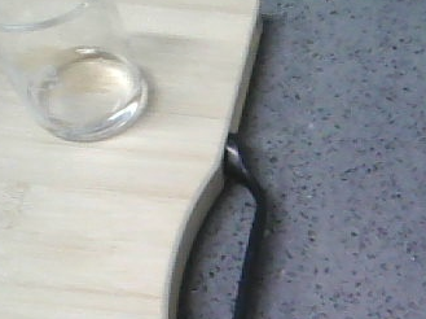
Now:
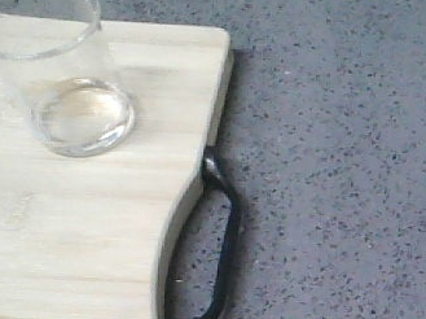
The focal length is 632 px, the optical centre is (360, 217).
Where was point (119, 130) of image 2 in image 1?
[131, 109]
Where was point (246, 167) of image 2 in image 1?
[273, 158]
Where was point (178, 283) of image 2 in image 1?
[193, 294]
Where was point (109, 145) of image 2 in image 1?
[118, 129]
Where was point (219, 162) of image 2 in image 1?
[243, 152]
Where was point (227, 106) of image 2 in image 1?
[253, 83]
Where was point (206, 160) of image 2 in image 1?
[228, 150]
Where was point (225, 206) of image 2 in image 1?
[249, 204]
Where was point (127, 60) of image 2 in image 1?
[141, 25]
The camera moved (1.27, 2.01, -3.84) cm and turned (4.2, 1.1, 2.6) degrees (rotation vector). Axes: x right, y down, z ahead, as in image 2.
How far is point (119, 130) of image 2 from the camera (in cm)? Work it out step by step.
In image 1: (131, 109)
Lens distortion: small
Without the rotation = (131, 109) rotated by (-4.2, -1.1, -2.6) degrees = (116, 166)
Shift in y = 166 - 130 = 36 px
Pixels from centre = 166 - 217 = -51 px
Depth = (focal length * move down - pixels from centre * move ahead) / shift = (632 * 2.01 - (-51) * (-3.84)) / 36 = (1270.32 - 195.84) / 36 = 1074.48 / 36 = 29.8 cm
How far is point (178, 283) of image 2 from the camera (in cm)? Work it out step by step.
In image 1: (193, 294)
Lens distortion: small
Without the rotation = (193, 294) rotated by (-4.2, -1.1, -2.6) degrees = (183, 350)
Shift in y = 350 - 283 = 67 px
Pixels from centre = 350 - 217 = 133 px
Depth = (focal length * move down - pixels from centre * move ahead) / shift = (632 * 2.01 - 133 * (-3.84)) / 67 = (1270.32 - (-510.72)) / 67 = 1781.04 / 67 = 26.6 cm
